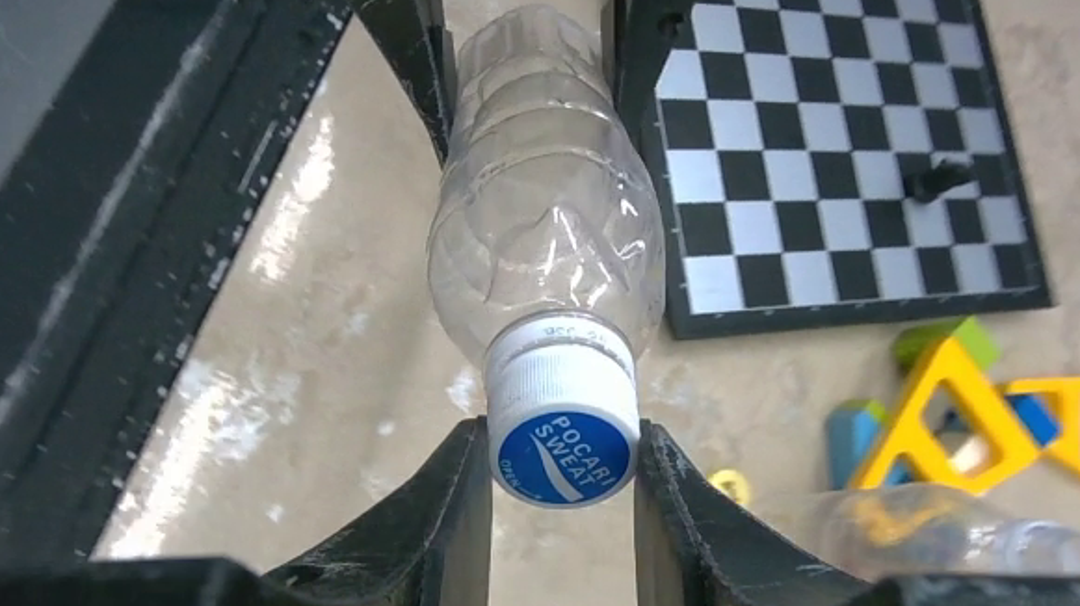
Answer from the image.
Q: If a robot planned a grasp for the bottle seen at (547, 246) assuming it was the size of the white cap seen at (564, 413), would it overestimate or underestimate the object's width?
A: Underestimate.
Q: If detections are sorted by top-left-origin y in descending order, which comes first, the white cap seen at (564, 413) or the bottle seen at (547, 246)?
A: The white cap.
